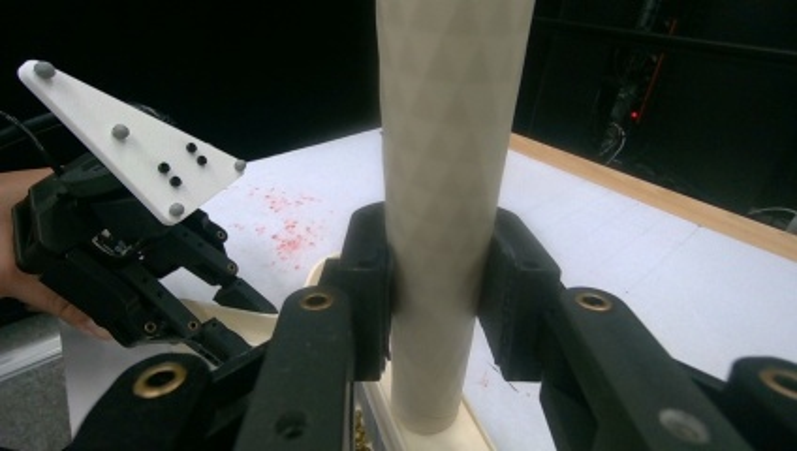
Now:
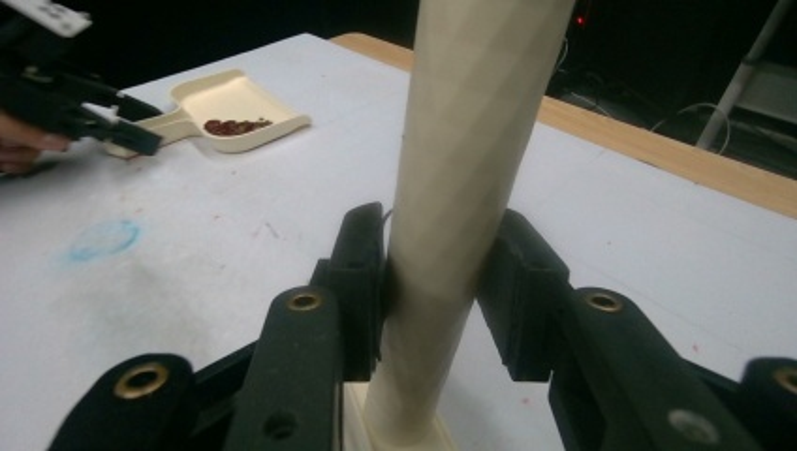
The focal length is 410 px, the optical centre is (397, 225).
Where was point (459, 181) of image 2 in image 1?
moved
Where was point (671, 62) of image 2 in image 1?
[739, 163]
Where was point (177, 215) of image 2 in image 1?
hidden
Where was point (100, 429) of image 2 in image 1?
on the gripper
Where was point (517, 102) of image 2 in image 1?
moved
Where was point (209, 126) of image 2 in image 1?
hidden
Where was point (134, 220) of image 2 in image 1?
hidden
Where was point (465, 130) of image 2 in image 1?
moved
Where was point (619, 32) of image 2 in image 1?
[679, 130]
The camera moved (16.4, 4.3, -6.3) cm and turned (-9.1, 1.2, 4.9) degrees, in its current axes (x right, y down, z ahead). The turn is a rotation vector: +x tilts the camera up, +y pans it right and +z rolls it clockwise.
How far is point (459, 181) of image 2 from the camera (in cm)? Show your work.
Match in image 1: it moved, so can't triangulate
Depth by eye ≈ 7.3 cm
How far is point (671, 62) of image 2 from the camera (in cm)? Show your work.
Match in image 1: (739, 163)
Lens distortion: small
With the camera's turn undone = (739, 163) rotated by (9.1, -1.2, -4.9) degrees = (730, 66)
Parallax in x = 730 - 671 = 59 px
Pixels from centre = 730 - 397 = 333 px
Depth = (focal length * move right - pixels from centre * move ahead) / parallax = (410 * 16.4 - 333 * (-6.3)) / 59 = (6724 - (-2097.9)) / 59 = 8821.9 / 59 = 149.5 cm
